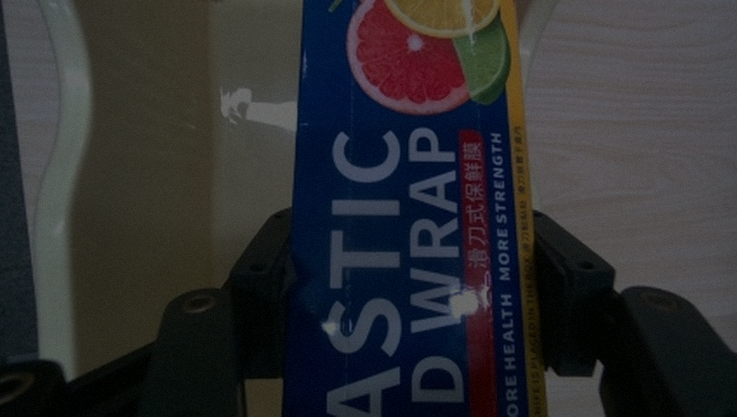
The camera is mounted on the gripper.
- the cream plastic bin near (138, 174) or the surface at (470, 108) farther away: The cream plastic bin near (138, 174).
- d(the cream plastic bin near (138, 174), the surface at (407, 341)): 138mm.
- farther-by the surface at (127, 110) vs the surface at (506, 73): 59mm.
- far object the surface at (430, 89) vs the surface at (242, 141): The surface at (242, 141).
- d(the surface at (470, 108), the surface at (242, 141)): 209mm.
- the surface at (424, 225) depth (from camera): 83mm.
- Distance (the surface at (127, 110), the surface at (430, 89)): 126mm.
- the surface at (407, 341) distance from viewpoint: 78mm.
